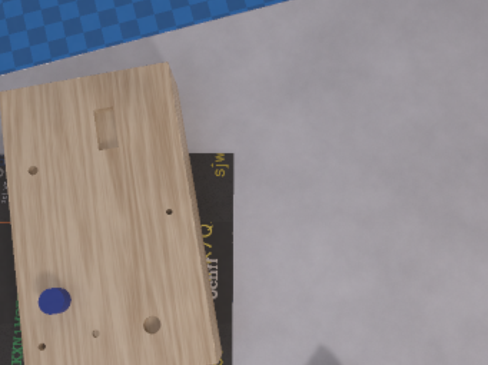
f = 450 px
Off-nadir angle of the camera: 13°
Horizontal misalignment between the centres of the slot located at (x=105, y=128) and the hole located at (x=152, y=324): 14.2 centimetres
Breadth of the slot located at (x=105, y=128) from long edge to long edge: 1.4 centimetres
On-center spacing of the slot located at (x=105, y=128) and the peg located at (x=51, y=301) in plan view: 12.3 centimetres
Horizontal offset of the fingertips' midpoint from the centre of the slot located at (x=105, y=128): 18.4 centimetres
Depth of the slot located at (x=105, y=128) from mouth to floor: 0.7 centimetres
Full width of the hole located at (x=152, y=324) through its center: 1.2 centimetres
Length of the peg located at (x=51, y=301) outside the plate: 1.1 centimetres
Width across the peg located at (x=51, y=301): 1.7 centimetres
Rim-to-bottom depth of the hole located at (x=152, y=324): 0.7 centimetres
